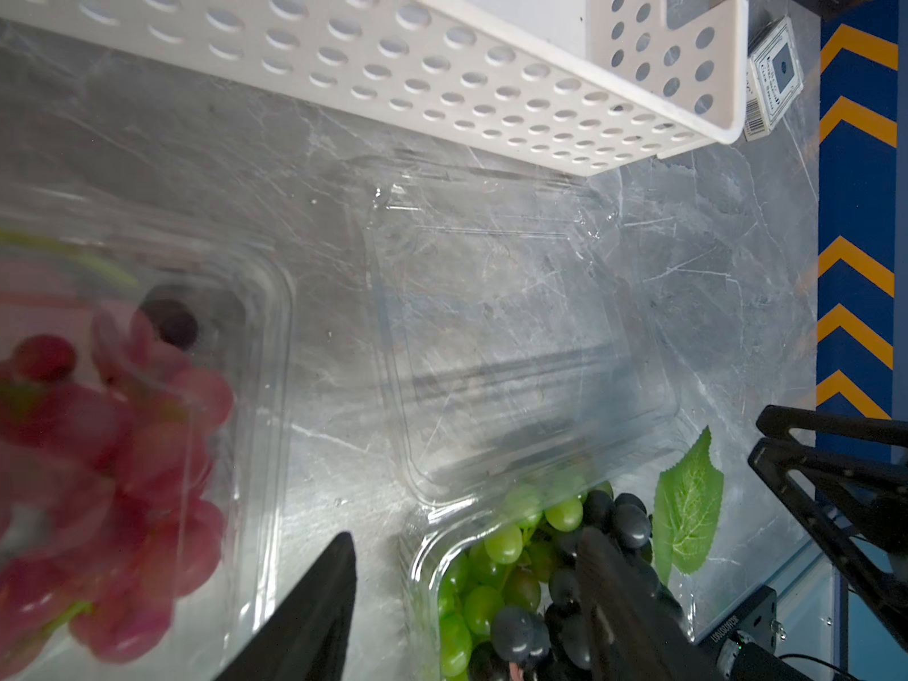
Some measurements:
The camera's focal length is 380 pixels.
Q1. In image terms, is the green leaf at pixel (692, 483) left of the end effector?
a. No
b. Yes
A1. a

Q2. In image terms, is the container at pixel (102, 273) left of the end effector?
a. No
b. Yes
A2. b

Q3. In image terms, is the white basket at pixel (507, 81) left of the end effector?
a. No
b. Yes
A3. a

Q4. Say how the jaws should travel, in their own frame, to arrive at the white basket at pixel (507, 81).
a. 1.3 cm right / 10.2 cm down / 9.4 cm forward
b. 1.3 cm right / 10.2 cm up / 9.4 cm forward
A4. b

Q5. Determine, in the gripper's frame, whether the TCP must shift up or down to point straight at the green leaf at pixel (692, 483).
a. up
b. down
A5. b

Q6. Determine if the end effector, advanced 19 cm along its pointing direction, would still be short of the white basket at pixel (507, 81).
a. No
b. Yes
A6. a

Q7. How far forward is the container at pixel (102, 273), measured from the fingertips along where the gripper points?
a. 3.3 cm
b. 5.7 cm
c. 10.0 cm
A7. b

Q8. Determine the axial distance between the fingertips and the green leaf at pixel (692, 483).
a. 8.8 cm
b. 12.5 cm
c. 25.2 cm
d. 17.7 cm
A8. a

